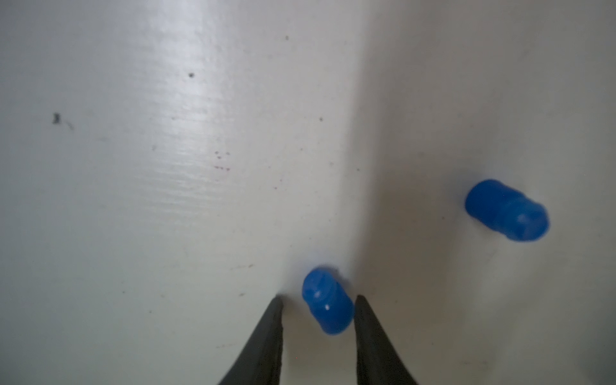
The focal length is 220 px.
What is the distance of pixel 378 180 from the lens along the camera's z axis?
8.1 cm

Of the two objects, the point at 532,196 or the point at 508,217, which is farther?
the point at 532,196

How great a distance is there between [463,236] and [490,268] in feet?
0.089

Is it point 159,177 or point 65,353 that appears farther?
point 65,353

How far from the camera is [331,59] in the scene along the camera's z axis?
0.213 feet

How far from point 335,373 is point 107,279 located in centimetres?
12.0

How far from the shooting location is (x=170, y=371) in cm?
10.9

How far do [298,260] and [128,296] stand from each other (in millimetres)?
72

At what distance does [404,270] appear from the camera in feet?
0.325

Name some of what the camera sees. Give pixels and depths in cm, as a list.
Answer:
- loose stopper [328,303]: 7.6 cm

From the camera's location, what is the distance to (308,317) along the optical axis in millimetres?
104

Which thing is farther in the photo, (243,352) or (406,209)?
(406,209)

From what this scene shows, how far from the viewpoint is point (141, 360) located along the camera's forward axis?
104 millimetres

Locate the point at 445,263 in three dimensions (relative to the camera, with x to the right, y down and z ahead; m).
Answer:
(0.061, 0.033, 0.100)

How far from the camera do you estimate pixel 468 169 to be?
83mm

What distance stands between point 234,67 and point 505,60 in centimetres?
8.6

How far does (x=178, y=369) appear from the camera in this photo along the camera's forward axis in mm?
109

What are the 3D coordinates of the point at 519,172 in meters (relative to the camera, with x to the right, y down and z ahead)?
(0.082, -0.006, 0.086)
